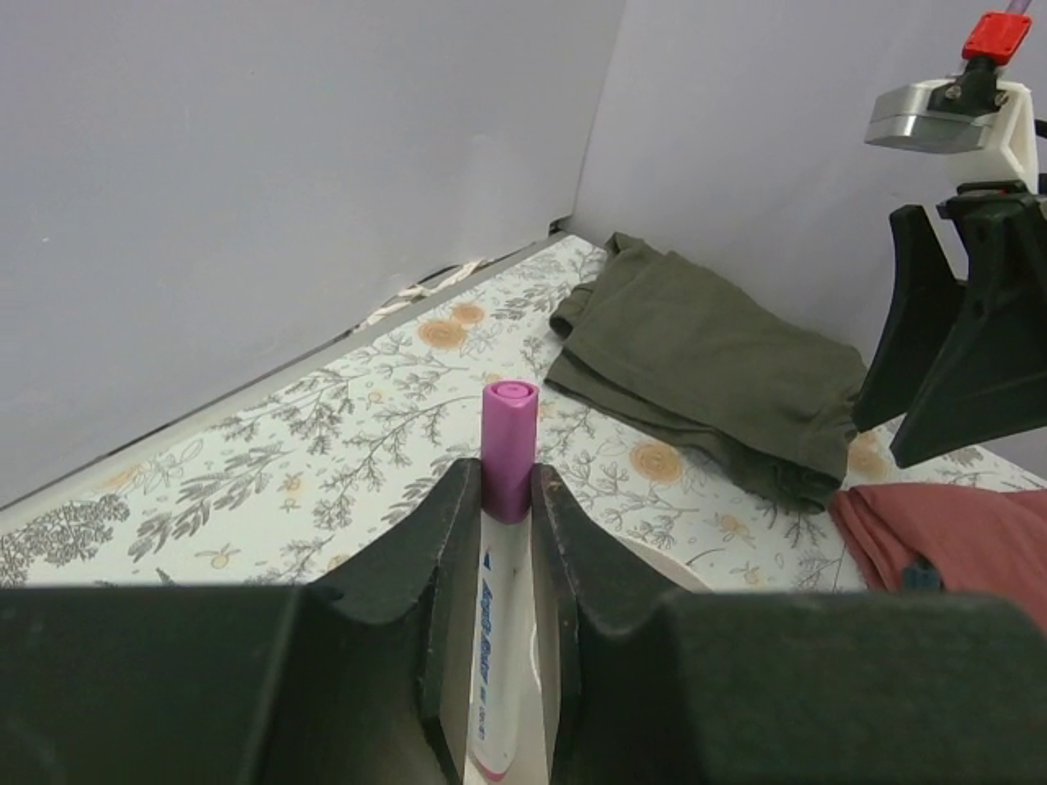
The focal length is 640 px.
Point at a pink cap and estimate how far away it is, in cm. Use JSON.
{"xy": [511, 401], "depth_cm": 13.6}
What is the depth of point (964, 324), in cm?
28.7
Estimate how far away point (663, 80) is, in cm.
62.7
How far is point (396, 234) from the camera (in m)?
0.548
